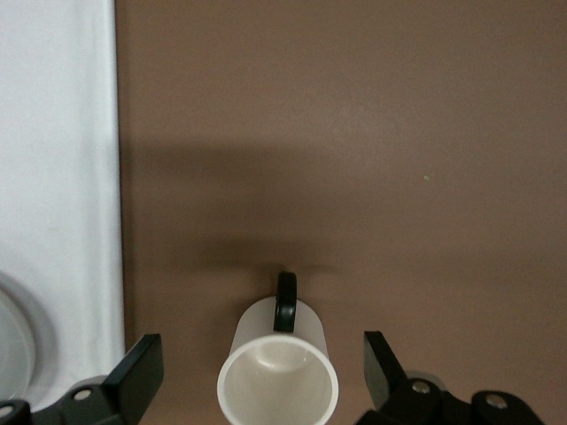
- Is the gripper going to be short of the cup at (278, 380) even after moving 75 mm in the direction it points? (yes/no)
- yes
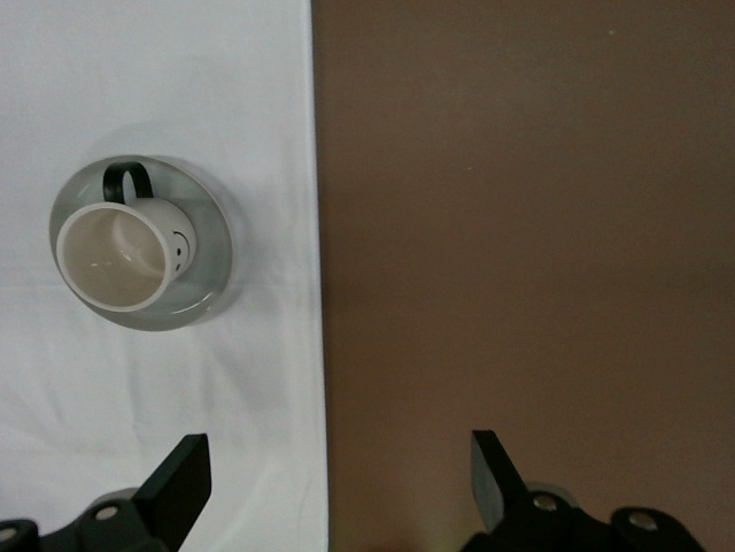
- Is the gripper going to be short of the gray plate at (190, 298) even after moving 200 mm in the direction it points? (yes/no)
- yes
